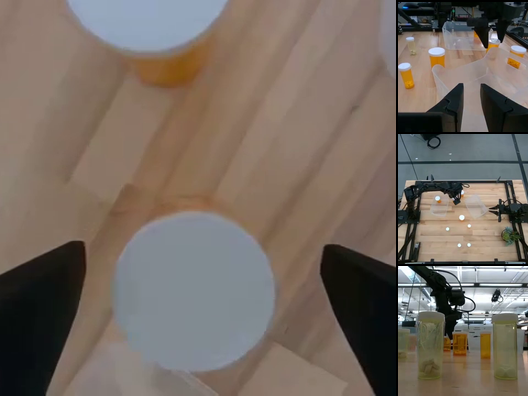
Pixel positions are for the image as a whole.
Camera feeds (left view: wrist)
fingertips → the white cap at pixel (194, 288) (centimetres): 1.9
